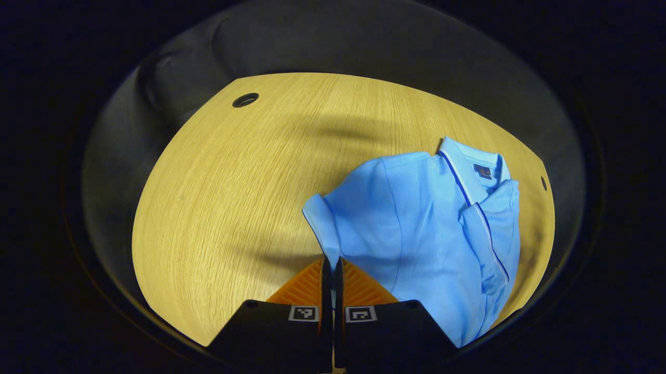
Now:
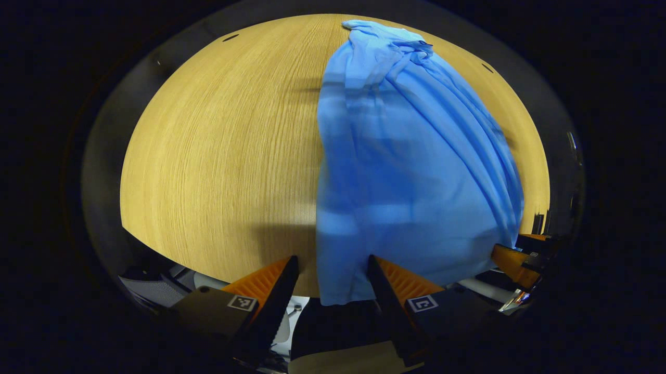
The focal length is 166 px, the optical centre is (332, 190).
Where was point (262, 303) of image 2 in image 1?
on the gripper
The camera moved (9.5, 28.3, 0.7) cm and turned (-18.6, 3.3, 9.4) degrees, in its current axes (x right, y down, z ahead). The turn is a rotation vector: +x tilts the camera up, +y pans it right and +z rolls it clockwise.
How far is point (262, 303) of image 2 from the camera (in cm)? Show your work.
Same point in image 1: it moves with the camera, so can't triangulate
Depth by eye ≈ 6.8 cm
